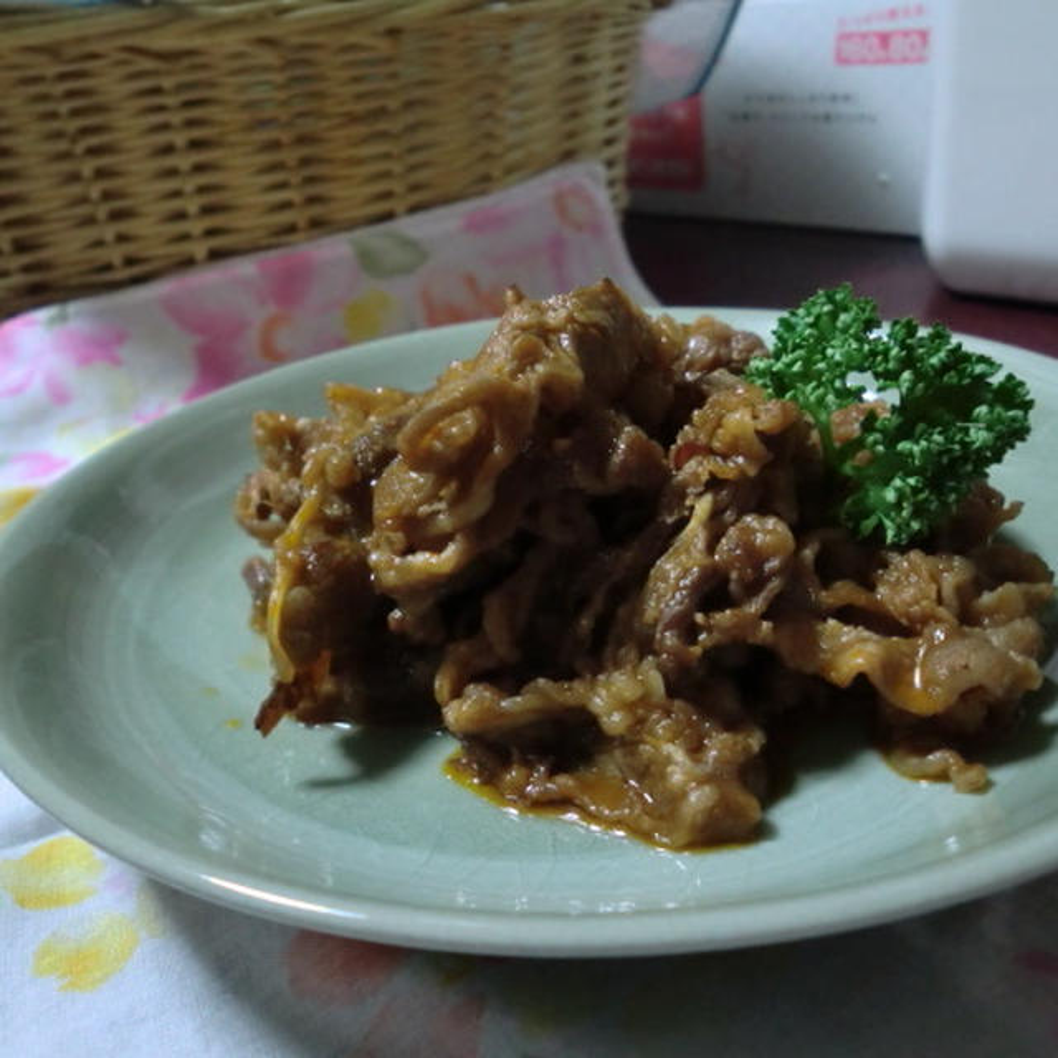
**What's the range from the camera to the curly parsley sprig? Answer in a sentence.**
The z-distance from the camera to the curly parsley sprig is 13.5 inches.

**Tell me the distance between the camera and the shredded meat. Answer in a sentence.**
From the lens, the shredded meat is about 13.4 inches away.

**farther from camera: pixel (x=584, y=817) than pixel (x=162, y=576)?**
No.

